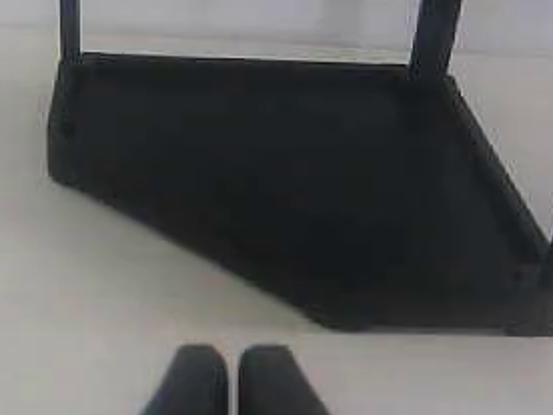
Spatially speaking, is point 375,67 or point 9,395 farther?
point 375,67

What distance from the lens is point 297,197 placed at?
502 mm

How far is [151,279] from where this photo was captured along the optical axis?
0.453 m

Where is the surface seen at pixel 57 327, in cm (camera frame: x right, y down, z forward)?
(-9.4, 5.2, 42.1)

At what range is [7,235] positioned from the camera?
47.3 cm

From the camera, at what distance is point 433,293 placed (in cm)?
44.5

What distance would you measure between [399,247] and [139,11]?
29.3 centimetres

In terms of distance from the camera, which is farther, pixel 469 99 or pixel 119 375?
pixel 469 99

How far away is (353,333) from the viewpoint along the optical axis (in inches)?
17.08

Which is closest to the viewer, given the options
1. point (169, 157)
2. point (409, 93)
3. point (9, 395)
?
point (9, 395)

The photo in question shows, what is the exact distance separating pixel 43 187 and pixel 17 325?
4.29 inches

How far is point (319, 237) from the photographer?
1.547ft

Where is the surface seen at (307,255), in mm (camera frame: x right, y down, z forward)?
(14, 22, 458)

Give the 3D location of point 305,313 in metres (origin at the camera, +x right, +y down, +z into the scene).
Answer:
(0.013, 0.047, 0.440)

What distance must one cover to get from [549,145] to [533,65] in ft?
0.369

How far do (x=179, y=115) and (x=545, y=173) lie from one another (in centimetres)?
21.1

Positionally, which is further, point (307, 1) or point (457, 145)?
point (307, 1)

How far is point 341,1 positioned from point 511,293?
0.298 m

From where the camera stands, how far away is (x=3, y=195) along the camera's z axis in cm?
50.2

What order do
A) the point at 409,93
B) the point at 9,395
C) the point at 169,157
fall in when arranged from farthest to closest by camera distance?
the point at 409,93, the point at 169,157, the point at 9,395

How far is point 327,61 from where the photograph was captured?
65.5 centimetres

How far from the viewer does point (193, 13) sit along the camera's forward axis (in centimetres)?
67.1

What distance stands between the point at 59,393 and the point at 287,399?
30.7cm
